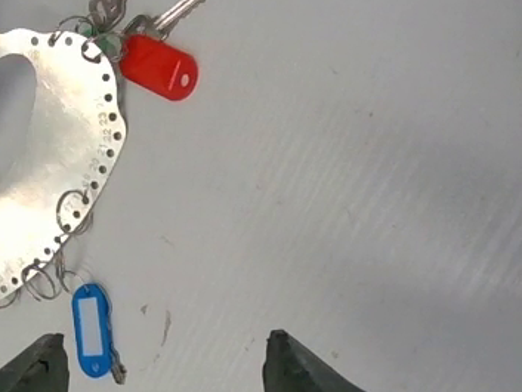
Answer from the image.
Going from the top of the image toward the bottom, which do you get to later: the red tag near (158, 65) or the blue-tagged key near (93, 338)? The blue-tagged key
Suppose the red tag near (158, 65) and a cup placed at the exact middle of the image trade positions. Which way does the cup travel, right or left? Left
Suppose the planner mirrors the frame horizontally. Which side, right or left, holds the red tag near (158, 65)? Right
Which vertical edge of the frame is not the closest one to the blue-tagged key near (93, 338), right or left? Right
